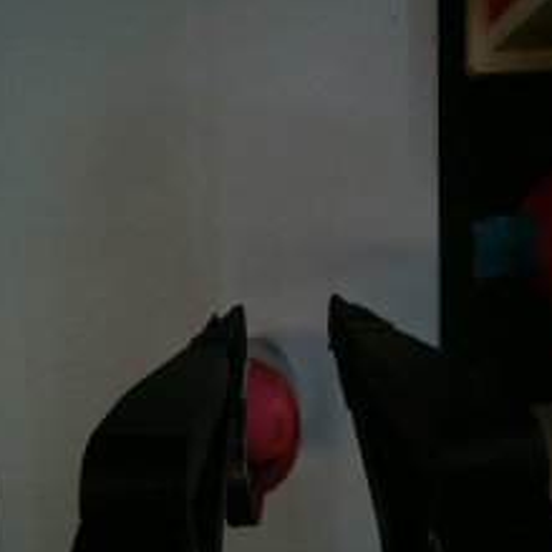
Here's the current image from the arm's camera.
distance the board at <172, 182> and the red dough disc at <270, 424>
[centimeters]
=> Straight line: 10.2 centimeters.
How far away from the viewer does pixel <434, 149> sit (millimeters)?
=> 194 millimeters or so.
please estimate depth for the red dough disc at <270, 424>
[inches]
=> I'd estimate 6.8 inches.
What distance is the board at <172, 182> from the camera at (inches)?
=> It's about 7.8 inches away.
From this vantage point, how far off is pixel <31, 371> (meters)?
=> It's 0.210 meters away.
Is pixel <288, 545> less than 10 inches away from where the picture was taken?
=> yes
